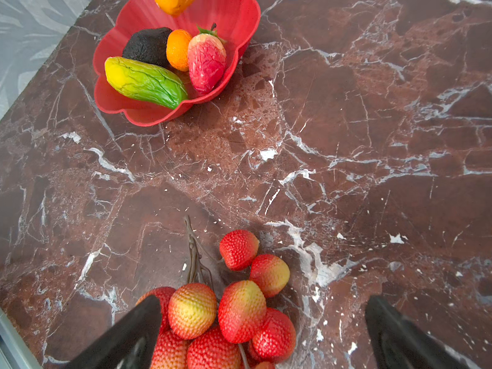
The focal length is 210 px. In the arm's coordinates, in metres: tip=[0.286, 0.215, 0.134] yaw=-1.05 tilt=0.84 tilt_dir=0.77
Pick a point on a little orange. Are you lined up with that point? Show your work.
Little orange: at (179, 37)
Spot straight below the gripper: (288, 284)
Gap right in the picture ≈ -0.133 m
Gap up in the picture ≈ 0.293 m
Picture right, in the arm's axes = (cos(yaw), sin(yaw)) = (cos(-1.05), sin(-1.05)) = (0.498, -0.867)
Picture up, in the arm's axes = (-sin(yaw), cos(yaw)) = (0.867, 0.498)
Move = gap right × picture right + gap up × picture up = -0.133 × (0.498, -0.867) + 0.293 × (0.867, 0.498) = (0.188, 0.261) m
Goal = tip + move = (0.286, 0.215) + (0.188, 0.261) = (0.474, 0.476) m
Distance to move = √(0.188² + 0.261²) = 0.322 m
Lined up (within 0.02 m)? 0.322 ≥ 0.02, so no
